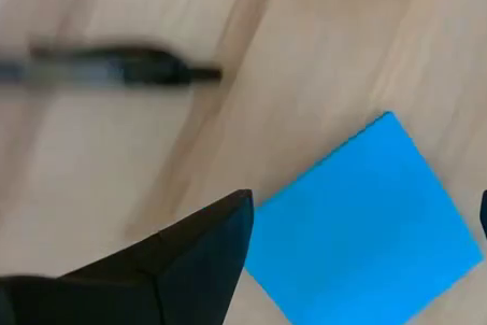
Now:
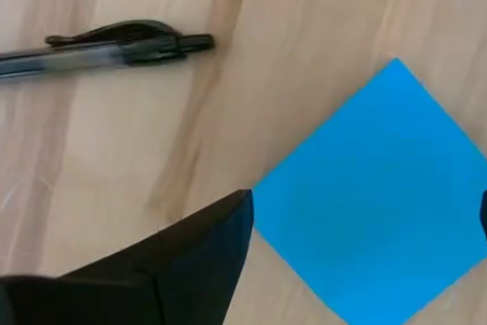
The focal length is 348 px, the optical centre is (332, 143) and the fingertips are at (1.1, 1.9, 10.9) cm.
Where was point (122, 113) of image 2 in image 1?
[107, 134]
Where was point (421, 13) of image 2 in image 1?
[414, 72]
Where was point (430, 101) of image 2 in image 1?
[414, 152]
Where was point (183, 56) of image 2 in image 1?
[186, 82]
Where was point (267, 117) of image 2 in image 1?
[263, 151]
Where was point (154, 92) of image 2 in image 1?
[147, 114]
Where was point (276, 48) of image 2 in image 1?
[281, 86]
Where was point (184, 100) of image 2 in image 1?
[180, 126]
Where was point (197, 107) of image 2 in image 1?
[193, 134]
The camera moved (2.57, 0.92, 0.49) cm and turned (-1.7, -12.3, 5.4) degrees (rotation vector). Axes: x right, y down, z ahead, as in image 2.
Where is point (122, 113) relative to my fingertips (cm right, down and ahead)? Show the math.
Match in image 1: (107, 134)
Lens distortion: small
Corrected for the turn = (107, 134) rotated by (1.7, 12.3, -5.4) degrees = (201, 141)
Parallax in x = 201 - 122 = 79 px
Pixels from centre = 201 - 332 = -131 px
Depth = (focal length × move right - pixels from centre × move ahead) / parallax = (348 × 2.57 - (-131) × 0.49) / 79 = (894.36 - (-64.19)) / 79 = 958.55 / 79 = 12.1 cm
Right of the camera = (x - centre x) × depth / focal length = (122 - 332) × 12.1 / 348 = -7.3 cm
Down from the camera = (y - centre y) × depth / focal length = (113 - 143) × 12.1 / 348 = -1.0 cm
From the fingertips = (right, down, depth) - fingertips = (-7.3, -1.0, 12.1) - (1.1, 1.9, 10.9) = (-8.4, -2.9, 1.2) cm
Would the fingertips close on that exact spot? no
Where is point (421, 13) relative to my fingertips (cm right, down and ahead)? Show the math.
Match in image 1: (414, 72)
Lens distortion: small
Corrected for the turn = (414, 72) rotated by (1.7, 12.3, -5.4) degrees = (491, 43)
Parallax in x = 491 - 421 = 70 px
Pixels from centre = 491 - 332 = 159 px
Depth = (focal length × move right - pixels from centre × move ahead) / parallax = (348 × 2.57 - 159 × 0.49) / 70 = (894.36 - 77.91) / 70 = 816.45 / 70 = 11.7 cm
Right of the camera = (x - centre x) × depth / focal length = (421 - 332) × 11.7 / 348 = 3.0 cm
Down from the camera = (y - centre y) × depth / focal length = (13 - 143) × 11.7 / 348 = -4.4 cm
From the fingertips = (right, down, depth) - fingertips = (3.0, -4.4, 11.7) - (1.1, 1.9, 10.9) = (1.9, -6.3, 0.8) cm
Would the fingertips close on that exact spot? no
